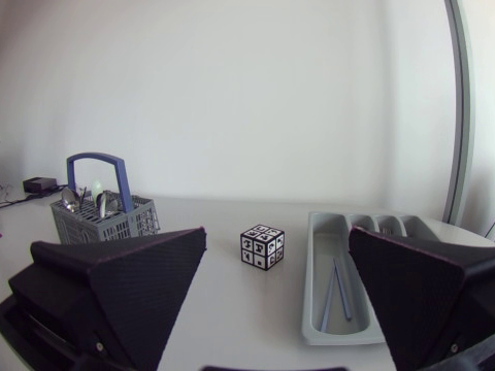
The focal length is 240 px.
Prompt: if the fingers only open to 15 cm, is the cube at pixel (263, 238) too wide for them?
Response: No

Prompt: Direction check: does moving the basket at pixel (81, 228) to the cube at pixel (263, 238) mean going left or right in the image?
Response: Right

